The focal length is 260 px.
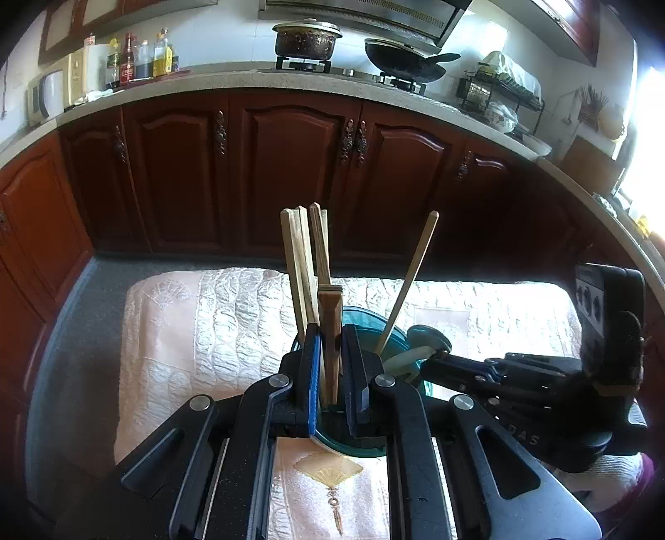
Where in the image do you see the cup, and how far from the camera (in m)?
(366, 327), 0.222 m

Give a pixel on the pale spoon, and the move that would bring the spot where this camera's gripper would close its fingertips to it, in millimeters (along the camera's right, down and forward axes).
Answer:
(398,361), offset (61, 43, 78)

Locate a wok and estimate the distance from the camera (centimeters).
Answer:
(403, 62), 66.0 centimeters

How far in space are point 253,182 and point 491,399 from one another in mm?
862

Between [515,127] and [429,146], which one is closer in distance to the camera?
[429,146]

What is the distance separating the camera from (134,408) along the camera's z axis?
7.95 inches

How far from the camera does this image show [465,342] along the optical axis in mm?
352

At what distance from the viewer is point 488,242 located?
1086mm

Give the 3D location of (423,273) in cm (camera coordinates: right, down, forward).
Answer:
(46.8, 0.5, 120.5)

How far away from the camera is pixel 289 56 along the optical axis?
67.1 centimetres

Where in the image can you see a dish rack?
(498, 87)

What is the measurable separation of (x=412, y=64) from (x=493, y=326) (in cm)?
88.0

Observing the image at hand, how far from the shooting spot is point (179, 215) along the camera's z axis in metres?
0.851

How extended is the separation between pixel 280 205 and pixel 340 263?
0.383 m

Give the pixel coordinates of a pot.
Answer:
(305, 40)

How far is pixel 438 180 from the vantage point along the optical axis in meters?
0.845

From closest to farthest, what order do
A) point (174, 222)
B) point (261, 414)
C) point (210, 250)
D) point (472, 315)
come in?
1. point (261, 414)
2. point (472, 315)
3. point (174, 222)
4. point (210, 250)

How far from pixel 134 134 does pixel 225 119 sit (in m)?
0.343

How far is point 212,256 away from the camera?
1.019 metres

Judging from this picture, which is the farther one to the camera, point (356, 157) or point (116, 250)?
point (116, 250)

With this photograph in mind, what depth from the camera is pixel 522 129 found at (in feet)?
2.948

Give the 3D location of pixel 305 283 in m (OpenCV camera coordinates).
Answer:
(-0.014, 0.007, 0.156)
